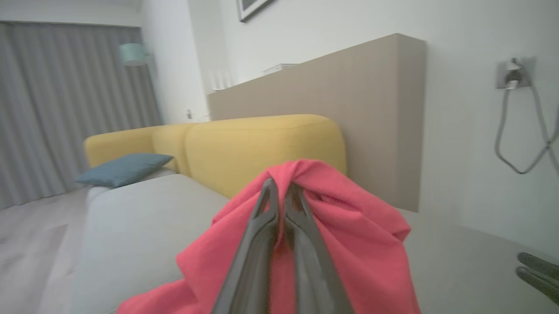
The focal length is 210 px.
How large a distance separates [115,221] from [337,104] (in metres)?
0.978

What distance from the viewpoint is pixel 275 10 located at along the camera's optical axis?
130.9cm

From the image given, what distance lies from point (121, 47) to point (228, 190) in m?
2.692

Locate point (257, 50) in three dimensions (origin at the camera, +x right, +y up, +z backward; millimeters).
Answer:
(-159, 840, -1534)

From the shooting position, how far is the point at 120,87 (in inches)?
114.89

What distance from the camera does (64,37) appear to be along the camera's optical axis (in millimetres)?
2490

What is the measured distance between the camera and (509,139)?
0.654 metres

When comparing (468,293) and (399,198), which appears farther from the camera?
(399,198)

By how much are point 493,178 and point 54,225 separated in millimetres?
2847

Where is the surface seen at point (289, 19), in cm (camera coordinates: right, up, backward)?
(6.1, 86.6, -124.2)

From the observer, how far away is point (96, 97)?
9.079ft

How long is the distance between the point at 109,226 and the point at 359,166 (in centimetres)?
97.8

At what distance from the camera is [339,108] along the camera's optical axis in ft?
2.726

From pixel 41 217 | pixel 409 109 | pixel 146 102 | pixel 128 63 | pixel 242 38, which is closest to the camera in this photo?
pixel 409 109

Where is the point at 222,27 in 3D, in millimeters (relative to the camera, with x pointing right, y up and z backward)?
(-480, 1181, -1787)

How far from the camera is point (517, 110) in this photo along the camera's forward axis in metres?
0.625

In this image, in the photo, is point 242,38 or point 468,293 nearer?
point 468,293

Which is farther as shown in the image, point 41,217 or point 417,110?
point 41,217

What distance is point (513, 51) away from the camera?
604mm

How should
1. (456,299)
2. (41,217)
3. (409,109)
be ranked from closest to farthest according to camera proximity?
1. (456,299)
2. (409,109)
3. (41,217)

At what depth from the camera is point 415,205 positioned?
0.896 m

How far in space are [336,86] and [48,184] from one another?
3597mm

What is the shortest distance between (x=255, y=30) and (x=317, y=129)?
3.889ft
